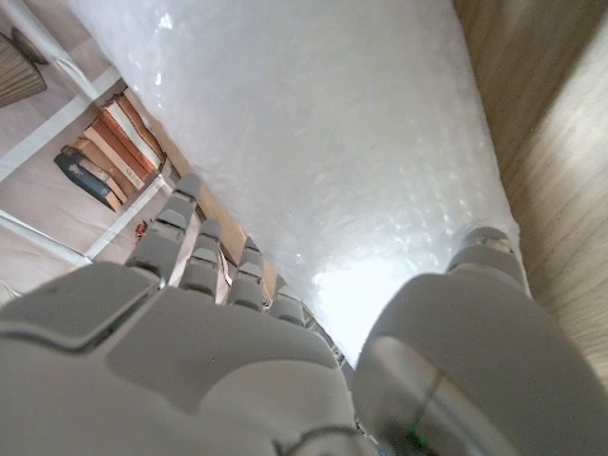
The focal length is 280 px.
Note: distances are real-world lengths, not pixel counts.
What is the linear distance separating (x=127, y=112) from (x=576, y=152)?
53.4 centimetres

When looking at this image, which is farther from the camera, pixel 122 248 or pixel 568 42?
pixel 122 248

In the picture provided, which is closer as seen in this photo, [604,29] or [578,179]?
[604,29]

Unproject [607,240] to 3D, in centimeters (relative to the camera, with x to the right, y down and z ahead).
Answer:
(15.8, 0.6, 16.2)

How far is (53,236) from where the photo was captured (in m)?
0.418

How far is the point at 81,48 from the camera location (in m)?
0.368

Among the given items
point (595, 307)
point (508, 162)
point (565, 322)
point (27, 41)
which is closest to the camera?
point (508, 162)

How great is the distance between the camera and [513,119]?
0.149 meters

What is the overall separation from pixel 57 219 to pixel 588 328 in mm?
624

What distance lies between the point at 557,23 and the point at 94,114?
51.1 centimetres

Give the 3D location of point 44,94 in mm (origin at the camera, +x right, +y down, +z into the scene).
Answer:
(-346, -165, 353)

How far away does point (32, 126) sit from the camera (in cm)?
35.2

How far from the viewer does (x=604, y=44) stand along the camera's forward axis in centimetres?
11.7

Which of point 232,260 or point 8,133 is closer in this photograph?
point 8,133

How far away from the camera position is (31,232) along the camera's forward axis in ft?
1.281

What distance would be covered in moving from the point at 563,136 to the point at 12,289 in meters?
0.638

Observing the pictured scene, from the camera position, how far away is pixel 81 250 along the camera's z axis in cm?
45.9

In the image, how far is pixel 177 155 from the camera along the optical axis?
50.8cm

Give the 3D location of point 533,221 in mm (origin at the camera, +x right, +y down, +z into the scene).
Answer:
(135, -3, 179)

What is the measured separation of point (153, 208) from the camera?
54.3 centimetres

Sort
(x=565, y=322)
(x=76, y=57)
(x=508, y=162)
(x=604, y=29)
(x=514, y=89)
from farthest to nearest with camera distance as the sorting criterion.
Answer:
(x=76, y=57), (x=565, y=322), (x=508, y=162), (x=514, y=89), (x=604, y=29)

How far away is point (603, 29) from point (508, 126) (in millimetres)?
43

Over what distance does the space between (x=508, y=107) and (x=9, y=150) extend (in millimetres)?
525
